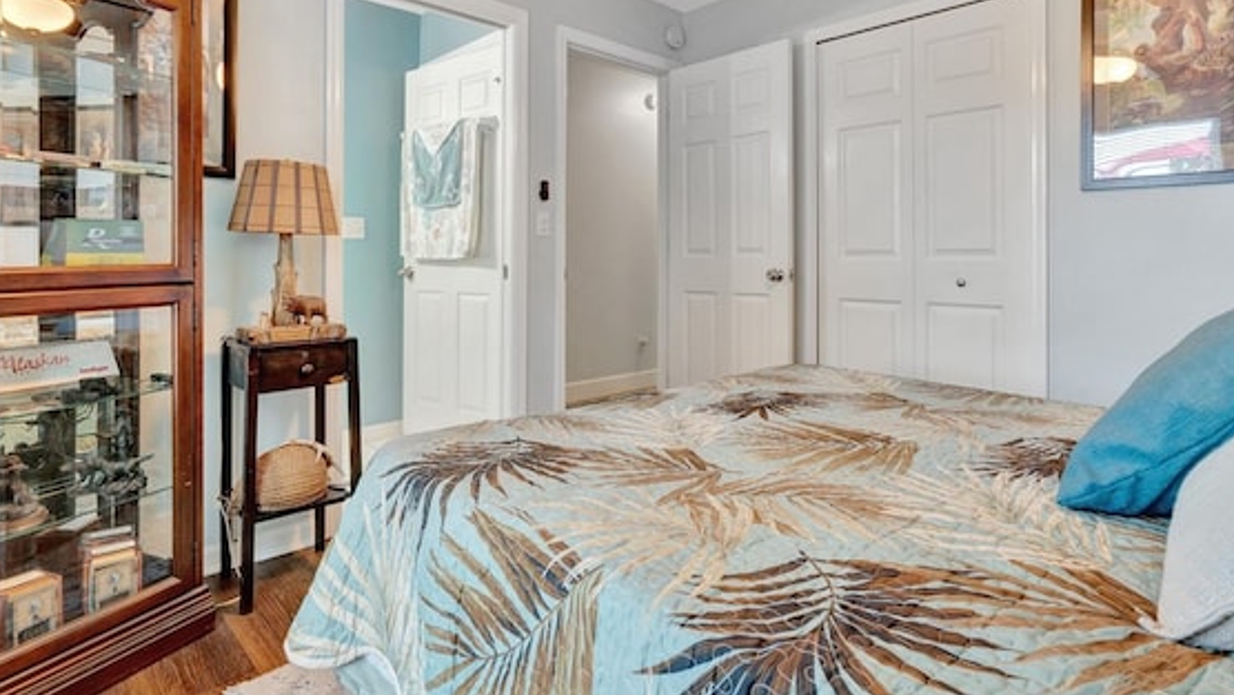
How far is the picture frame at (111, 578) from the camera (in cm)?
175.5
